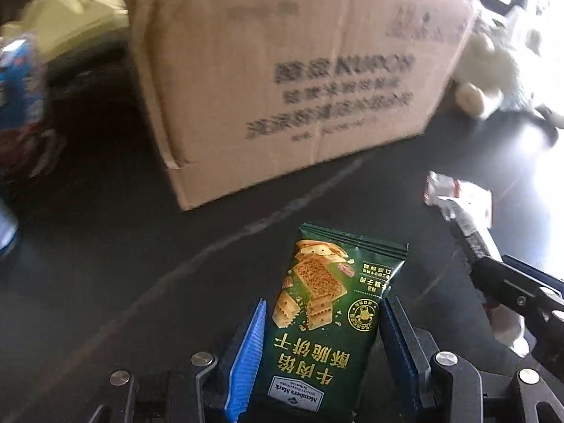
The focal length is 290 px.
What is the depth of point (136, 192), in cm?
18.7
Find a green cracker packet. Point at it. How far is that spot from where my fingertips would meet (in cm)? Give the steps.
Where the fingertips would meet: pixel (322, 306), depth ~ 13.1 cm
Green cracker packet: pixel (320, 335), depth ~ 10.9 cm
Ahead = object depth - fingertip depth = 10.9 - 13.1 = -2.2 cm
Right of the fingertips ~ -0.1 cm
Down from the fingertips ~ 0.6 cm
Total distance = sqrt(ahead**2 + right**2 + down**2) = sqrt((-2.2)**2 + (-0.1)**2 + 0.6**2) = 2.3 cm
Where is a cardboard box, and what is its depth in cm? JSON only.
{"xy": [275, 62], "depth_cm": 12.7}
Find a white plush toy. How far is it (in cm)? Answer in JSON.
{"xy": [495, 75], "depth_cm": 30.9}
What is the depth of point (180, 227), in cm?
17.7
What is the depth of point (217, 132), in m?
0.14
